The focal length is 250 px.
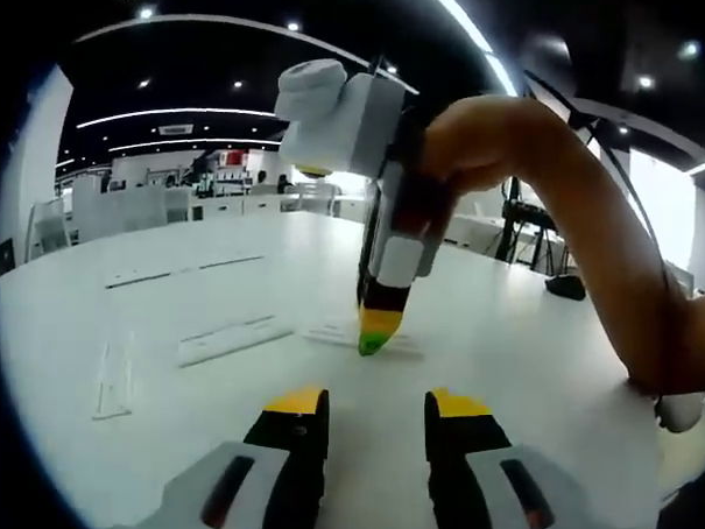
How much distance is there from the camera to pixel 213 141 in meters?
4.820

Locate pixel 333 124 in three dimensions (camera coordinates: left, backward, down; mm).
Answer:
(10, -105, -68)

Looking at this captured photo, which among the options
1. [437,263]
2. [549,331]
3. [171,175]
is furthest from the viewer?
[171,175]

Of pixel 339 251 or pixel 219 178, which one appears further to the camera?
pixel 219 178

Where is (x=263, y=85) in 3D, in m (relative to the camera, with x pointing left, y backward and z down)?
(1.562, -3.151, -3.045)

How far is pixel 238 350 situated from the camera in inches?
6.90

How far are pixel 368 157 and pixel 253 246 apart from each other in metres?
0.429

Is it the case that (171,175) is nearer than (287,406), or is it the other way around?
(287,406)

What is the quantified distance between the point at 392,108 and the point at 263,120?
6.069m

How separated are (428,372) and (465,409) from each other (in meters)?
0.092

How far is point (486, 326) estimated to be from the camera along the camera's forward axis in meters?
0.234

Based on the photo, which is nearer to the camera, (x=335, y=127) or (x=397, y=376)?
(x=335, y=127)

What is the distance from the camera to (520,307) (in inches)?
11.17

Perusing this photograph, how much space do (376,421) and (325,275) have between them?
0.803ft

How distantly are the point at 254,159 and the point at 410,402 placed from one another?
20.105 ft

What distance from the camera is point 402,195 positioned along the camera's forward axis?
0.376 feet

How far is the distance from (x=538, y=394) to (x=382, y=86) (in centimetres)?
23.2

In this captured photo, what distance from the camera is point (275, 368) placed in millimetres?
162

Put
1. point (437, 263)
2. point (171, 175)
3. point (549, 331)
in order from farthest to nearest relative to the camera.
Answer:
1. point (171, 175)
2. point (437, 263)
3. point (549, 331)

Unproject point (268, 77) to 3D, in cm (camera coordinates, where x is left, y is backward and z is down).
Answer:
(139.8, -290.3, -299.2)

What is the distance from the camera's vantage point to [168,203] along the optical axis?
1443mm

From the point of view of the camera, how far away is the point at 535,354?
18.0 cm

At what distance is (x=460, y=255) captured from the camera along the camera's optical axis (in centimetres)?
53.6
